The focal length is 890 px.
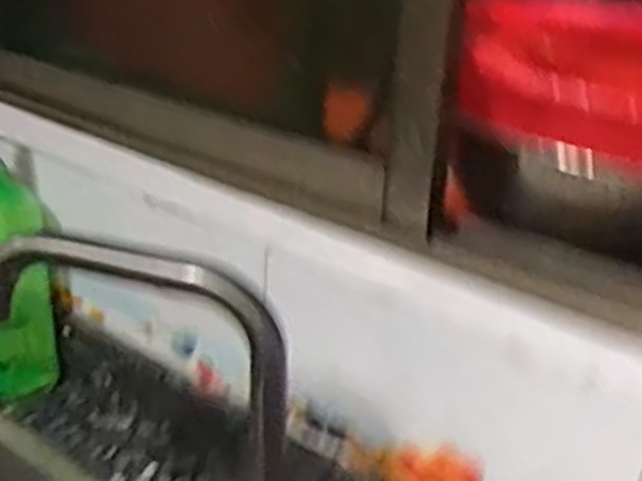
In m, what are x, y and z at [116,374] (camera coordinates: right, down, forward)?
(-0.191, 0.125, 0.825)

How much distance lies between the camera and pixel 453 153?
63.7 cm

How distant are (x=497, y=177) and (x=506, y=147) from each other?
0.024 metres

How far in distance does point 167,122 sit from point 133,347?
0.730 ft

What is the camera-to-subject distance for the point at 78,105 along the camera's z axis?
2.912 ft

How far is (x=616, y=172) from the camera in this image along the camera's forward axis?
1.993 ft

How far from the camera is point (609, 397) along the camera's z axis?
53.6cm

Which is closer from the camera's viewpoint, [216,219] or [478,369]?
[478,369]

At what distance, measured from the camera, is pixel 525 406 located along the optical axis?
0.567 metres

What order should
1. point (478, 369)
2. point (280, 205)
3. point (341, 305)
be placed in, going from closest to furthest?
point (478, 369)
point (341, 305)
point (280, 205)

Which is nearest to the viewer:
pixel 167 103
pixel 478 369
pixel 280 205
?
pixel 478 369

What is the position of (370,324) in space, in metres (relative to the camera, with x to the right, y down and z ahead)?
(0.035, 0.059, 0.636)

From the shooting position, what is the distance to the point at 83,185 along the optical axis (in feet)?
2.470

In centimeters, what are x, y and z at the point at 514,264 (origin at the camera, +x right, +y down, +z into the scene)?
(13.8, 1.7, 63.9)

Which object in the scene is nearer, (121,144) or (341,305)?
(341,305)

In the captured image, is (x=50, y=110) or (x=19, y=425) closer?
(x=19, y=425)

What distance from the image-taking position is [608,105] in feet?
1.904

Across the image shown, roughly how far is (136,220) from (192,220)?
0.051 meters

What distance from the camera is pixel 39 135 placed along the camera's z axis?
0.830m

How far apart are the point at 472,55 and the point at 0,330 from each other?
0.502 m

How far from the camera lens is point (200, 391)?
0.758m

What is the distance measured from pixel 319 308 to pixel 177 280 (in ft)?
0.581

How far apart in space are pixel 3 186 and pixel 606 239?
0.506 metres
